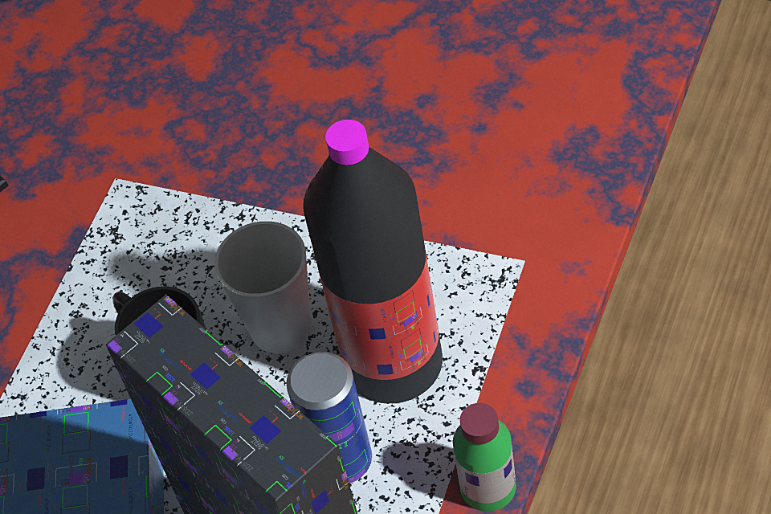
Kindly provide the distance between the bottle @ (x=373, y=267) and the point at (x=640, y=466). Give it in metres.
0.98m
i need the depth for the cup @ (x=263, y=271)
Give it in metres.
1.48m
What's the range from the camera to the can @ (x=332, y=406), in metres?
1.30m
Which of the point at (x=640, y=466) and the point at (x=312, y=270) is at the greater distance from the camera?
the point at (x=640, y=466)
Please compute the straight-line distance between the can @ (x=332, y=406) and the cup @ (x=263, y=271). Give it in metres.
0.22m
